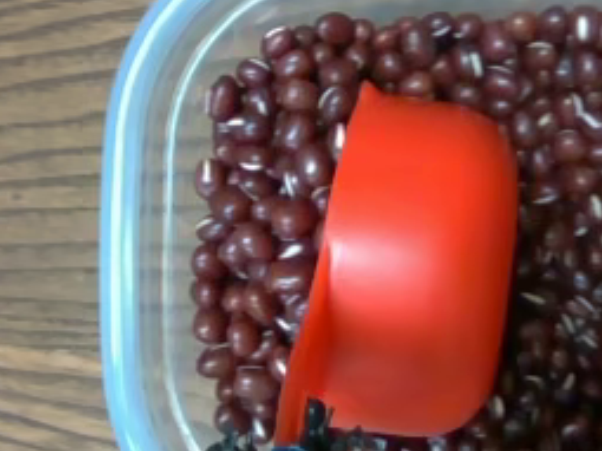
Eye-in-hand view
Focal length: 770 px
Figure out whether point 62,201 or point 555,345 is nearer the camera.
point 555,345

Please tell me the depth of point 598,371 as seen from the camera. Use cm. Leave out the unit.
15.5

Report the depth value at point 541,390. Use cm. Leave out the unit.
15.7

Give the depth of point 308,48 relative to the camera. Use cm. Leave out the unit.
15.3

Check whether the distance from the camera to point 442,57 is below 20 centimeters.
yep

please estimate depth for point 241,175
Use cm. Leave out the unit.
16.1

